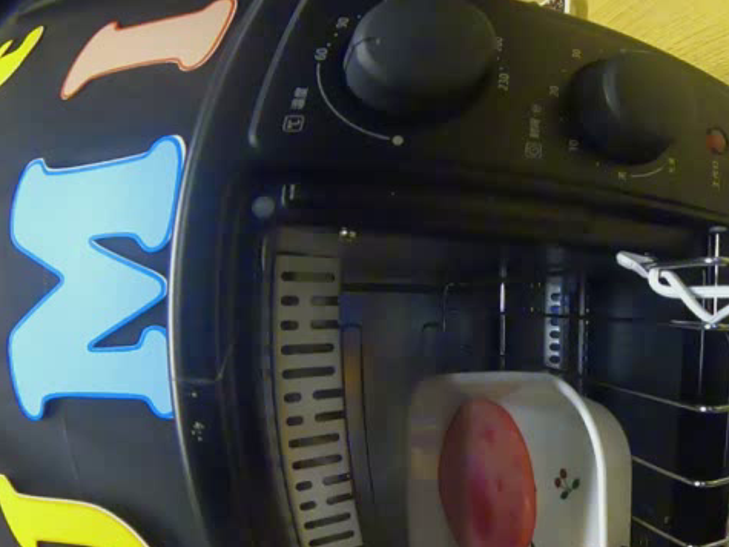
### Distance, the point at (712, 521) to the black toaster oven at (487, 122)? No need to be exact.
~15 centimetres.

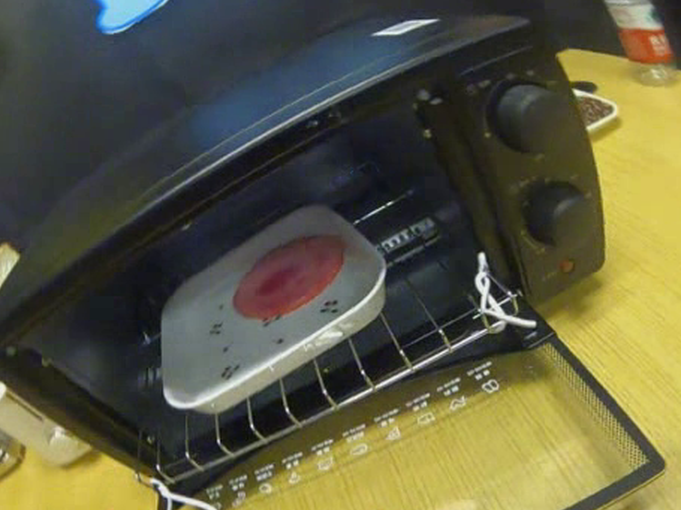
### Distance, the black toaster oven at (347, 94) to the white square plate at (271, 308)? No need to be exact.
~17 centimetres.

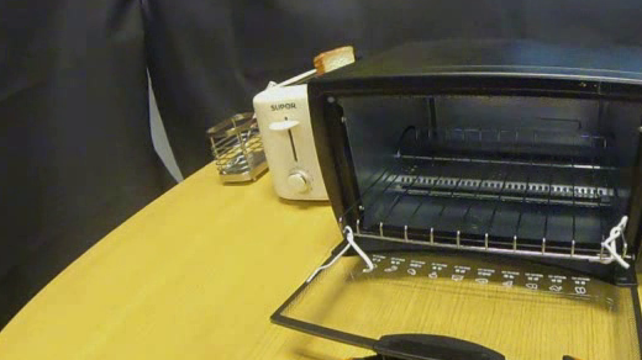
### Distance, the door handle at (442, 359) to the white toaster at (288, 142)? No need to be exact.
~34 centimetres.

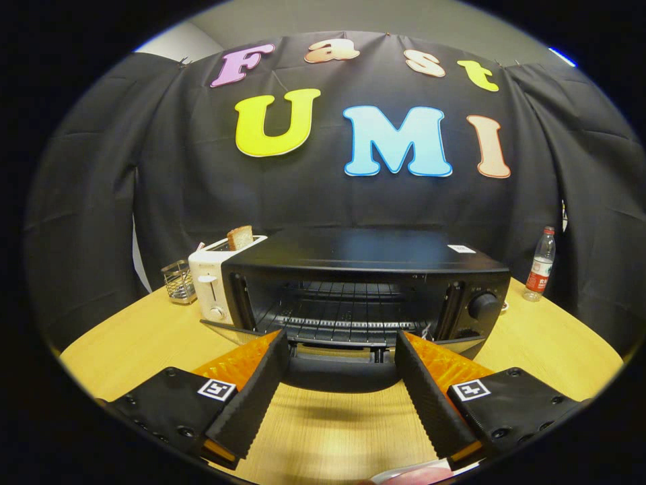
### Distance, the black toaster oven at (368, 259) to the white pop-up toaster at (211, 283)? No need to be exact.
~28 centimetres.

